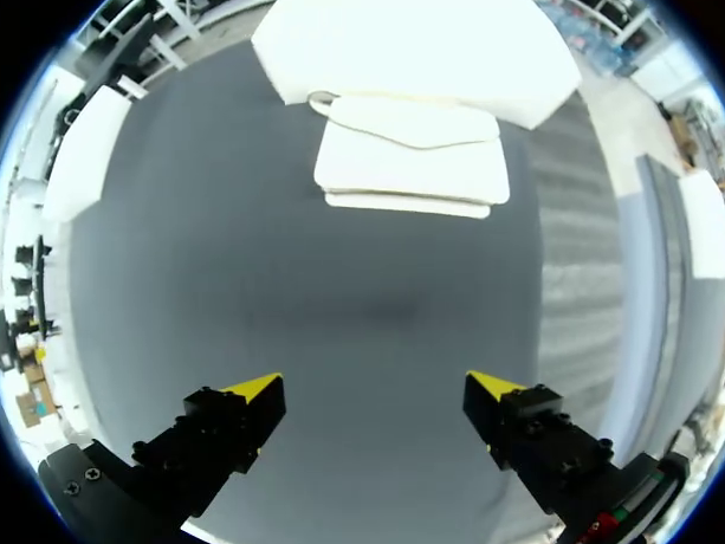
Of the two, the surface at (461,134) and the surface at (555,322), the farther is the surface at (555,322).
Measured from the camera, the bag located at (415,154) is 225 mm away.
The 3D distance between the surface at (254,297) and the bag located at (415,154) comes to 250 mm.
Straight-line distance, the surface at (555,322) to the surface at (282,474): 469 mm.
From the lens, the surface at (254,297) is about 298 mm away.
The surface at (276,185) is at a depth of 301 mm.
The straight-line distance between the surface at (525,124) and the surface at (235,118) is 451 mm.
